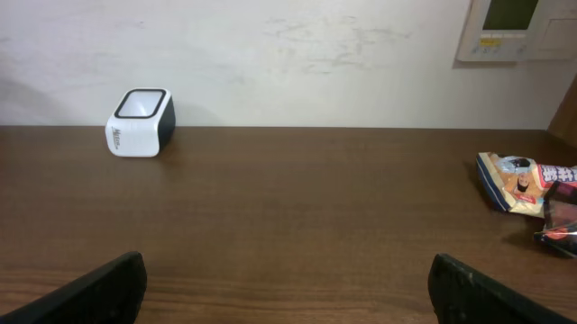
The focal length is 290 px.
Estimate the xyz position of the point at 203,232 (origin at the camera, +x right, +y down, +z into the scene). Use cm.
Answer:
(-9.9, 8.6, 35.0)

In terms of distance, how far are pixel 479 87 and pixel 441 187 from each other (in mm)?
300

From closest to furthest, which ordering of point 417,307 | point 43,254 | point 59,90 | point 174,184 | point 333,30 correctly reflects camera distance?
1. point 417,307
2. point 43,254
3. point 174,184
4. point 333,30
5. point 59,90

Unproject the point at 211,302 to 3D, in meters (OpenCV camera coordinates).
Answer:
(-0.069, 0.132, 0.270)

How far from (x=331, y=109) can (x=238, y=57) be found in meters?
0.217

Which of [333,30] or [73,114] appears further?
[73,114]

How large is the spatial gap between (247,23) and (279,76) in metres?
0.113

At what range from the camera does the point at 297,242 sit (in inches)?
13.24

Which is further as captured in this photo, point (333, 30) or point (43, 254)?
point (333, 30)

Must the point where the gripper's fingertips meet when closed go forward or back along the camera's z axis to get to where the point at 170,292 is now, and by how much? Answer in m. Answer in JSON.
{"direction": "forward", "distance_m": 0.183}

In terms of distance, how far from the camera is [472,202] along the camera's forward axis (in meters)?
0.404

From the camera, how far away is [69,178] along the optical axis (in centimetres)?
45.0

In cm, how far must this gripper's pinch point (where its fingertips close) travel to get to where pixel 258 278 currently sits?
21.8

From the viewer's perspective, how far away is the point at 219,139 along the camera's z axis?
57.3 cm

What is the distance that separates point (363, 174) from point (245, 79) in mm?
303

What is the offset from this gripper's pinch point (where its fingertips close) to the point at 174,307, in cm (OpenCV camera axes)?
(-10.2, 9.9, 17.0)

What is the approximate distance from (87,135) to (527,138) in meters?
0.902

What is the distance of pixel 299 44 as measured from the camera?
55.8 cm

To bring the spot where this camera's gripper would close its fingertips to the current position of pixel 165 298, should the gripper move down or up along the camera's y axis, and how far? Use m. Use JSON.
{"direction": "down", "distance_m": 0.095}

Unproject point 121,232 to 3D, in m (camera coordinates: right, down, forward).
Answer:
(-0.197, 0.086, 0.348)

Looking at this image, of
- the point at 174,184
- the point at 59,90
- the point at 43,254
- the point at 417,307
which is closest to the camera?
the point at 417,307

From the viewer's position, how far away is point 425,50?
563mm

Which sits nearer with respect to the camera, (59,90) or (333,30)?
(333,30)

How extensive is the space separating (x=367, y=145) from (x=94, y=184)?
46.5 cm

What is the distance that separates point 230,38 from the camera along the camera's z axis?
55.2 centimetres

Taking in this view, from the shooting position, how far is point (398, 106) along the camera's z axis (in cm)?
61.8

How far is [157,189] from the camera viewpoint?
42.7 cm
